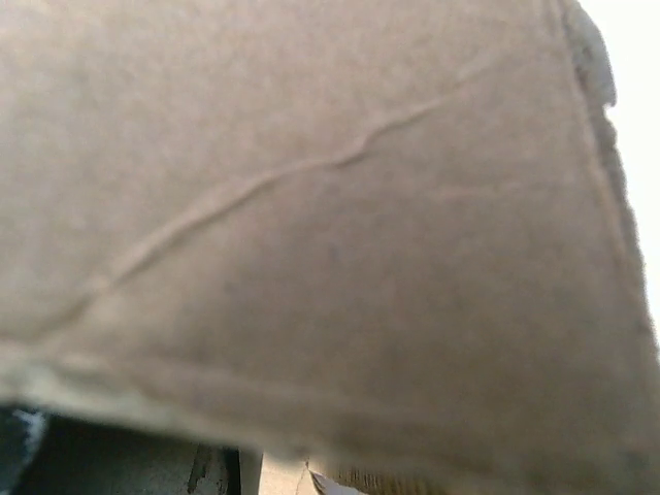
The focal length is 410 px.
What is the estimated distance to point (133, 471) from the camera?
45mm

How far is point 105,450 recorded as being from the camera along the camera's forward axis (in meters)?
0.04

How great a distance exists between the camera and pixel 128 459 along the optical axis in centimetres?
4.4

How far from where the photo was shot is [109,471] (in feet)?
0.13

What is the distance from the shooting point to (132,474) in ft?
0.14

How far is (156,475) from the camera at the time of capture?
5.0cm

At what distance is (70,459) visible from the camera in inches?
1.38

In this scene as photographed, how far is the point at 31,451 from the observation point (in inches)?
1.16
